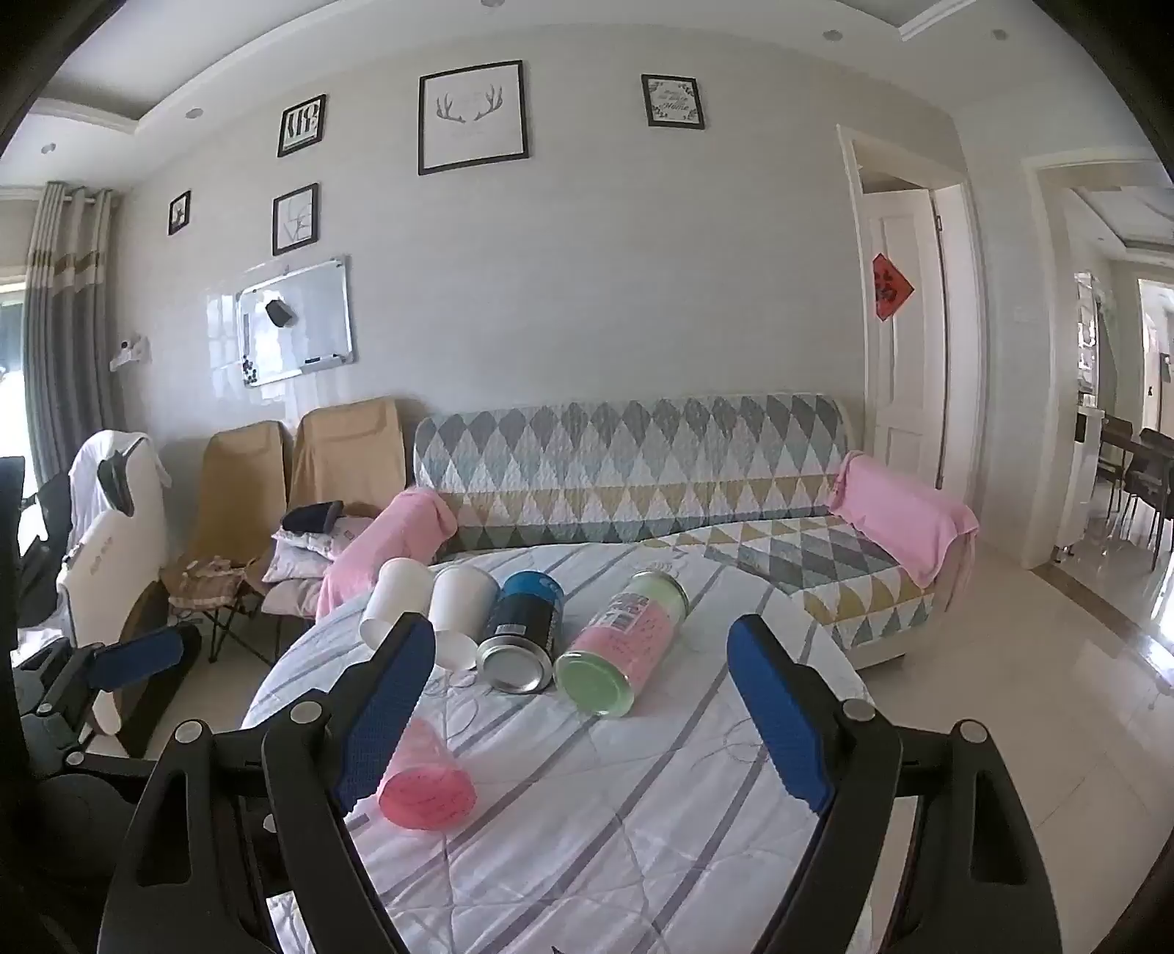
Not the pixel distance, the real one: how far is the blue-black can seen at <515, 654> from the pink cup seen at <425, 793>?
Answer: About 13.9 cm, straight-line.
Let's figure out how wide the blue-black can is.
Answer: About 5.9 cm, judging by the image.
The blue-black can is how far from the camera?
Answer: The blue-black can sits about 33.5 cm away.
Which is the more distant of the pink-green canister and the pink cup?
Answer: Looks like the pink-green canister.
